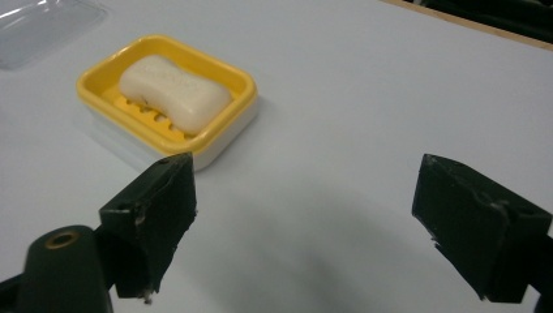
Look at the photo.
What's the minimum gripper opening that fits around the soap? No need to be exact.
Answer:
40 mm
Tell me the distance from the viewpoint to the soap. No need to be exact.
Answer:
211 mm
